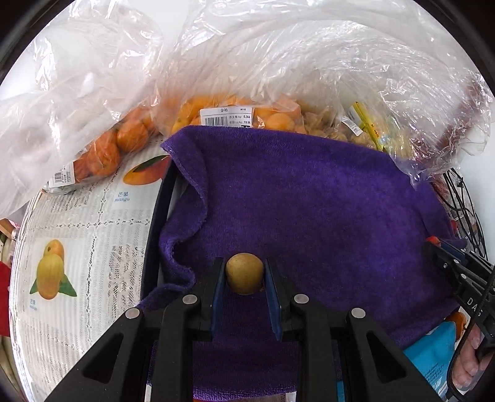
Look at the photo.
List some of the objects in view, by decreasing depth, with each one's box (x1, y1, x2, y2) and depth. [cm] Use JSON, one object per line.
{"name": "purple towel", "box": [141, 126, 458, 401], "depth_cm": 16.4}
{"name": "bag of orange fruit", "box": [43, 106, 159, 194], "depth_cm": 15.2}
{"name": "black tray", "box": [140, 160, 181, 300], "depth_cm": 10.2}

